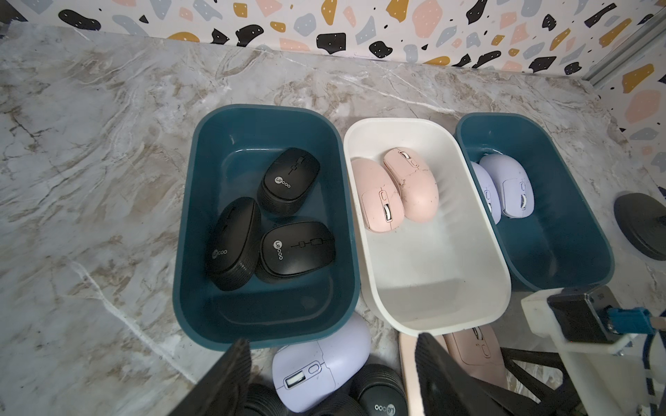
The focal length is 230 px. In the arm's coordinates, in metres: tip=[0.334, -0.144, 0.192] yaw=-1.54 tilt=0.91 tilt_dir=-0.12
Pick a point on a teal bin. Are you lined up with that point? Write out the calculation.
Teal bin: at (297, 311)
Where the gripper would land if lowered straight down: (304, 339)
Gap right in the image: about -0.003 m
Gap up in the image: about 0.025 m
Image right, in the arm's axes = (cos(yaw), sin(yaw)) = (cos(-1.54), sin(-1.54)) = (0.031, -1.000)
Image up, in the arm's axes = (-sin(yaw), cos(yaw)) = (1.000, 0.031)
Move = gap right * image right + gap up * image up = -0.003 * (0.031, -1.000) + 0.025 * (1.000, 0.031) = (0.025, 0.004) m
New position = tip + move = (0.334, -0.144) + (0.025, 0.004) = (0.359, -0.140) m
Length of the move = sqrt(0.025^2 + 0.004^2) = 0.025 m
Lined up (within 0.02 m)? 0.025 >= 0.02, so no
